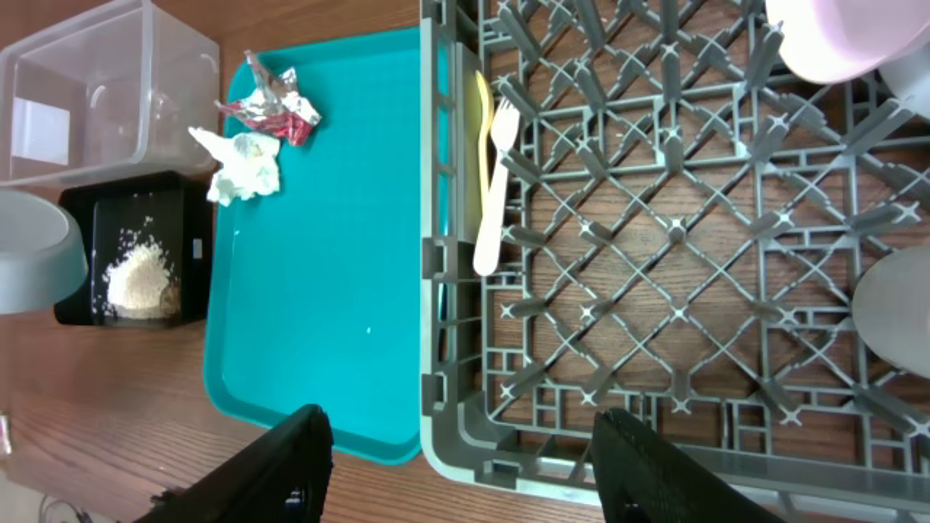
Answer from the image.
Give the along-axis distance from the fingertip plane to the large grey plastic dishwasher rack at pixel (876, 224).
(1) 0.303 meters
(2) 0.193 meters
2
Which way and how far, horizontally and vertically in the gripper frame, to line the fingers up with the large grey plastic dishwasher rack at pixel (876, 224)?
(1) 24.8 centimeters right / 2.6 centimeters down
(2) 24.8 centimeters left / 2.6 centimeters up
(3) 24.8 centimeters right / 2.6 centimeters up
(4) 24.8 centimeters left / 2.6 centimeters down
1
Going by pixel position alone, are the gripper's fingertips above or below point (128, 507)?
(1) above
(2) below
1
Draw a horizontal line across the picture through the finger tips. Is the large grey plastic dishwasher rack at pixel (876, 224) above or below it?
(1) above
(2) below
1
